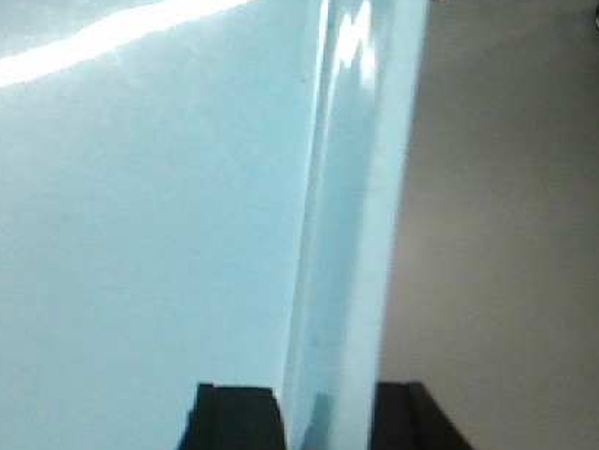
The depth of the spot at pixel (175, 155) is 19.0 centimetres.
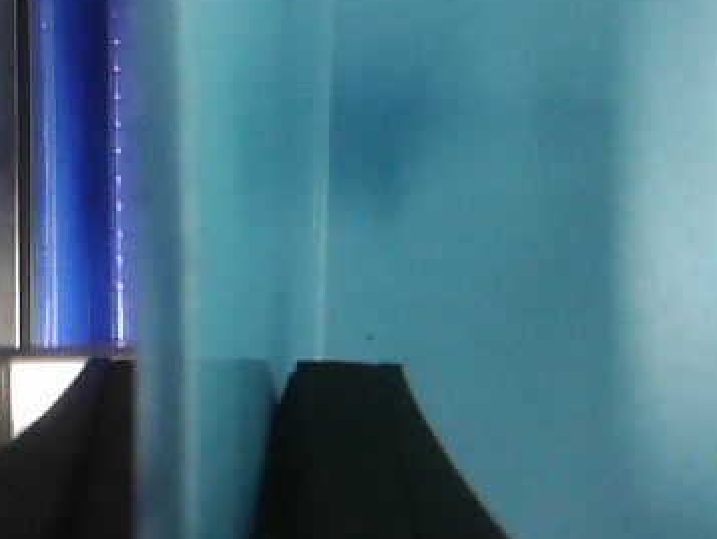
The depth of the spot at pixel (693, 411) is 20.3 centimetres.
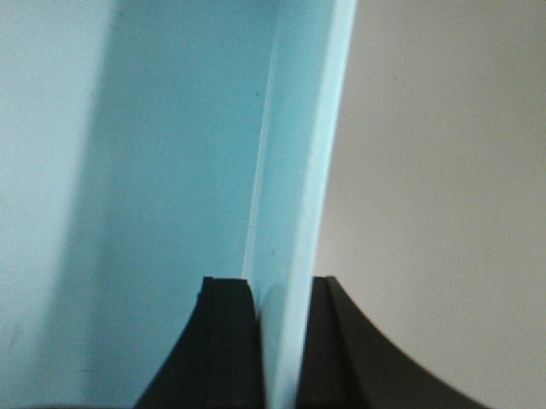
The depth of the spot at pixel (66, 117) is 19.2 centimetres.
